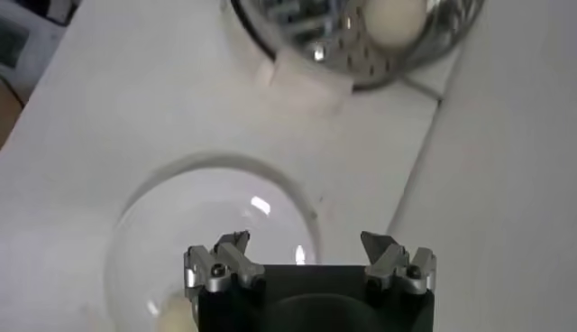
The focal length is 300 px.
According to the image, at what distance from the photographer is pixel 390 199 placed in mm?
555

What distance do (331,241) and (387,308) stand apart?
39.3cm

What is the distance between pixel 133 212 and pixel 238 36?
31.1 cm

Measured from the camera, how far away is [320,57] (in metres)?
0.357

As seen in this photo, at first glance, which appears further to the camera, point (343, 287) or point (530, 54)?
point (530, 54)

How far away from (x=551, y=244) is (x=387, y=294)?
30.00 inches

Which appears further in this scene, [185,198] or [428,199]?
[428,199]

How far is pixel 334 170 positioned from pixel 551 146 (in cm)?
53.0

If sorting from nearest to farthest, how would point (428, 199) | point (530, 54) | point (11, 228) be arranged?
1. point (11, 228)
2. point (428, 199)
3. point (530, 54)

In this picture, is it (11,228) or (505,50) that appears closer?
(11,228)

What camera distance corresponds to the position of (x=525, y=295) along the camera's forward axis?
2.135 feet

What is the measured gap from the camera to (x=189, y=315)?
44.7 cm

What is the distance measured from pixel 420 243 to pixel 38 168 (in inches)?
24.93

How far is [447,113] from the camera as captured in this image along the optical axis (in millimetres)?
583

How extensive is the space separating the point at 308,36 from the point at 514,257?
0.648 m

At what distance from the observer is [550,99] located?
65.9 cm

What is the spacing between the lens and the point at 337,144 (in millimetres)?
525

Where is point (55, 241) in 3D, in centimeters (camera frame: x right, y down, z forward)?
(-32.9, 10.0, 41.2)

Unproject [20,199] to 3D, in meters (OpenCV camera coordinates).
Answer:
(-0.366, 0.041, 0.400)

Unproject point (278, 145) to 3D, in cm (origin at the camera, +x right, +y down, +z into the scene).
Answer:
(-2.3, -3.9, 49.7)

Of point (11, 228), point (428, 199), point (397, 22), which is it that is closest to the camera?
point (397, 22)

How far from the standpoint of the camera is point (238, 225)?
47.4cm

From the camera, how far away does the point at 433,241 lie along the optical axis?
1.907 ft
